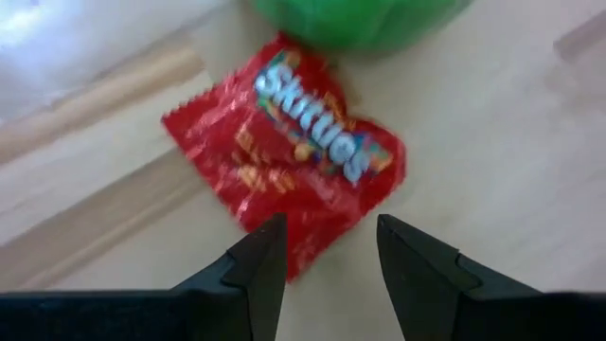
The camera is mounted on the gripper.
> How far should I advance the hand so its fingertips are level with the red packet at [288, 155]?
Looks like 2.0 cm.
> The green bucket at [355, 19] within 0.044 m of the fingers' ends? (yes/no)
No.
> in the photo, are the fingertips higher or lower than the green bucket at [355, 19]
In the photo, the fingertips appear lower than the green bucket at [355, 19].
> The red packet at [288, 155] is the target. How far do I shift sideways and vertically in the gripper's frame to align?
Move 1.7 cm to the left and 2.0 cm up.
